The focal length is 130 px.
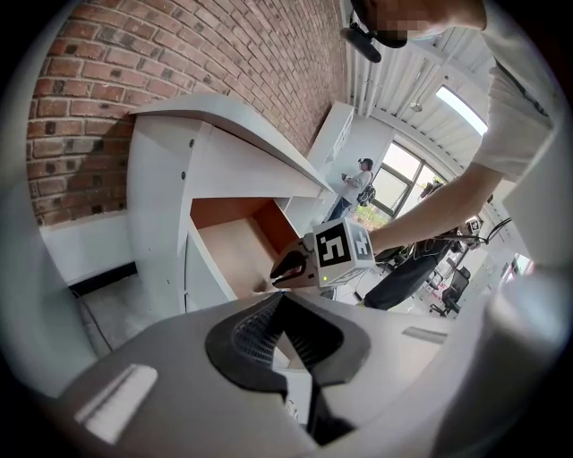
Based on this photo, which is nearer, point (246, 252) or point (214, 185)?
point (214, 185)

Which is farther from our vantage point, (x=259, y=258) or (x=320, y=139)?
(x=320, y=139)

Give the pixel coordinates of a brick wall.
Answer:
[179, 54]

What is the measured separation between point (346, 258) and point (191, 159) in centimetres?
21.2

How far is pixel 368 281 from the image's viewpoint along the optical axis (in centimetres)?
175.0

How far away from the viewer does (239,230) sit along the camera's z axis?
369 mm

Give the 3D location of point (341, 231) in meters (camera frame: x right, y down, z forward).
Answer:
(0.083, 0.005, 0.187)

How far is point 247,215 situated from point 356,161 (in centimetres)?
302.4

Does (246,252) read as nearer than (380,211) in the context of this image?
Yes

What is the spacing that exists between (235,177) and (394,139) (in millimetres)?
3870

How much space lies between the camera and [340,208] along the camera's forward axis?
273.3 cm

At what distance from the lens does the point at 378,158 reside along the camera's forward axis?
237.2 cm

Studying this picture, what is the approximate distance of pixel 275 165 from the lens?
22.8 cm

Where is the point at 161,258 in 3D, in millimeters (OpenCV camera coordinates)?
(-194, 48, 169)

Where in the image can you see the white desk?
[224,115]

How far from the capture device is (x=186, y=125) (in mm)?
94

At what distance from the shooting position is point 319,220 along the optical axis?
60.80 inches

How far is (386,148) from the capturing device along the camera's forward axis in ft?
7.402

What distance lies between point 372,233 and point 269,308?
0.781ft
